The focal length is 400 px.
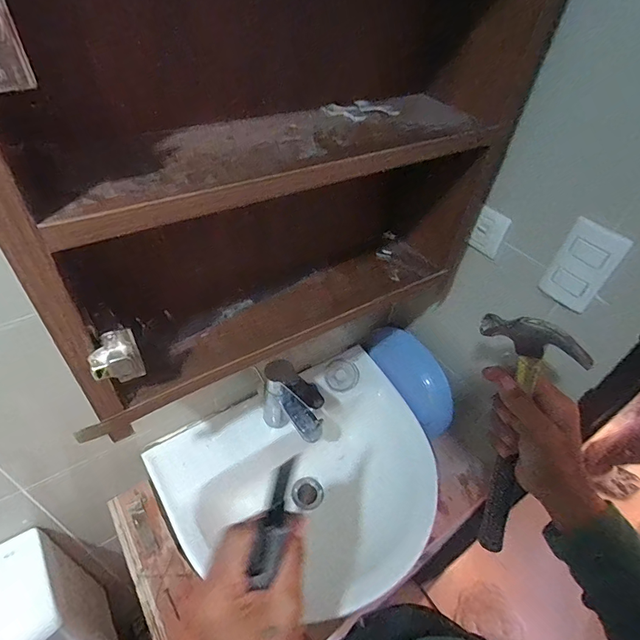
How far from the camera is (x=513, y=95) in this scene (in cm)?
49.2

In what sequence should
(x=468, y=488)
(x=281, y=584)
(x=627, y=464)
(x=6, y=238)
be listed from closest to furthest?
(x=6, y=238)
(x=281, y=584)
(x=468, y=488)
(x=627, y=464)

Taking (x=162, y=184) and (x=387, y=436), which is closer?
(x=162, y=184)

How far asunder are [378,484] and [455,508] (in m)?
0.14

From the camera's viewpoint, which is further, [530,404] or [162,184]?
[530,404]

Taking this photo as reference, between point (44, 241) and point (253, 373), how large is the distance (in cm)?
49.6

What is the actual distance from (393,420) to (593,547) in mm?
437

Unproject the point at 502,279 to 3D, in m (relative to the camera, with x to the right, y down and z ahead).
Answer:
(0.283, -0.063, 0.620)

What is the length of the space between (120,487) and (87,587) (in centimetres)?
23.7

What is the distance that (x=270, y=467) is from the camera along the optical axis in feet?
2.59

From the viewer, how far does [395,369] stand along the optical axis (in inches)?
32.09

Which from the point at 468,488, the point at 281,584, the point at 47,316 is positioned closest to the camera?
the point at 47,316

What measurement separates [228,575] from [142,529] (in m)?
0.48

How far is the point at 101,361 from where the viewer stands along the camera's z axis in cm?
33.3

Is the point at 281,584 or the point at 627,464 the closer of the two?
the point at 281,584

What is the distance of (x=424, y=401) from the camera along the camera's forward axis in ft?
2.52

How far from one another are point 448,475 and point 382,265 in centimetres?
45.3

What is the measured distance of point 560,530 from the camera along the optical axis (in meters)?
0.40

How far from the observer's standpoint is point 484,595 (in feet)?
3.85

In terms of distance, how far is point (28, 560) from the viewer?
0.61 metres

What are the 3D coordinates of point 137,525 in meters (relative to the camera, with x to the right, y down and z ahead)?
(-0.318, 0.358, 0.693)

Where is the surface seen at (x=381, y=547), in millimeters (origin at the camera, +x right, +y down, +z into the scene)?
(104, 387, 678)

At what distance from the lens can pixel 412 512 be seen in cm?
70.2
